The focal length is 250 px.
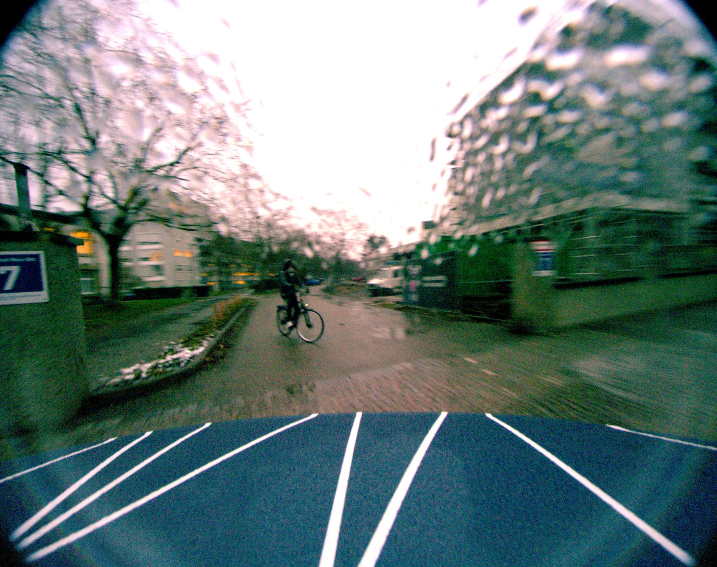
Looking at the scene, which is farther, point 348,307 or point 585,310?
point 348,307

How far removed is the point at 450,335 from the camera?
19.3 ft

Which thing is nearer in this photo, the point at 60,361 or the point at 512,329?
the point at 60,361

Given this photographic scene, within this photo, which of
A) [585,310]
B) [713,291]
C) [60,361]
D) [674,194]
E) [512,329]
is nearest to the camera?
[60,361]

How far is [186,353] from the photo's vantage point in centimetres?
520

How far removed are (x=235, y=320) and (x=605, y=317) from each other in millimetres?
10851

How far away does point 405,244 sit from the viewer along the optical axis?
37.9m

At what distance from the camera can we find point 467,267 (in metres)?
9.74

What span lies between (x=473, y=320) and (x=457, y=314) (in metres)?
0.52

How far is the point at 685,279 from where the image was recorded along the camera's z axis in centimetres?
719

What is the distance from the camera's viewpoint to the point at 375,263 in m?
48.3

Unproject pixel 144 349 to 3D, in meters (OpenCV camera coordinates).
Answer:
(-4.91, 1.44, 5.75)

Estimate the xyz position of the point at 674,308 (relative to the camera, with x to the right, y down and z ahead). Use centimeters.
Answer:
(876, 60, 701)

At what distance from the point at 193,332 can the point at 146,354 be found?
92.8 inches

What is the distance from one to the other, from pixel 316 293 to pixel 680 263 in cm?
2352

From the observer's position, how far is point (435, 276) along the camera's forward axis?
812 cm

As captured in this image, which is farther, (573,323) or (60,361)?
(573,323)

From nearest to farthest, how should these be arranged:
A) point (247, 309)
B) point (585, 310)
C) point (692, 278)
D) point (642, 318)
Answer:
point (585, 310), point (642, 318), point (692, 278), point (247, 309)

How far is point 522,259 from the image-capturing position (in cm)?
509

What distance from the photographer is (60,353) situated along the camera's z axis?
2.65 m

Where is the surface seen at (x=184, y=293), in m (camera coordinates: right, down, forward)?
(-16.57, 0.70, 23.71)

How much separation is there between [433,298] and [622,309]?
4468mm

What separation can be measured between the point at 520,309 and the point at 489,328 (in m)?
1.00
